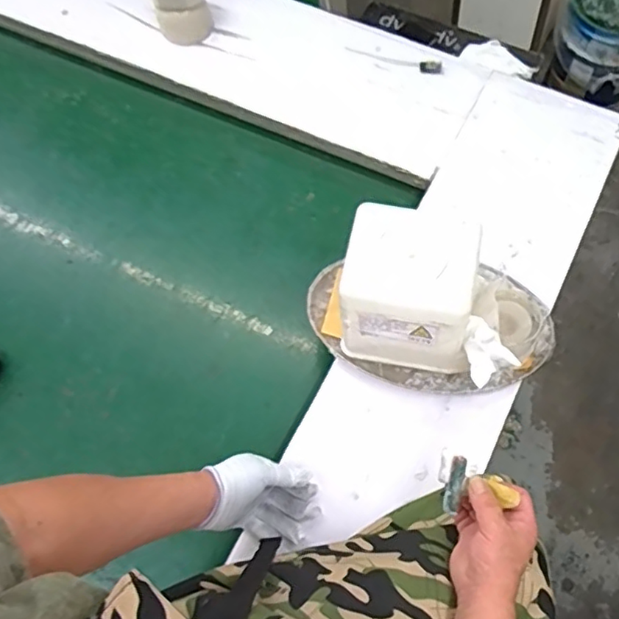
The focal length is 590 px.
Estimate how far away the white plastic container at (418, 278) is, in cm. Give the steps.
Opposite edges: (409, 208), (409, 367)
Physical size across the view ≈ 20.0 cm
Apparent size = 367 - 208 = 159 px
Depth = focal length · physical size / apparent size = 590 · 20.0 / 159 = 74.2 cm
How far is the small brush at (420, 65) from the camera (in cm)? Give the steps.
Opposite edges: (346, 50), (443, 65)
Physical size across the view ≈ 16.4 cm
Apparent size = √((443 - 346)² + (65 - 50)²) = 98 px
Depth = focal length · physical size / apparent size = 590 · 16.4 / 98 = 98.7 cm
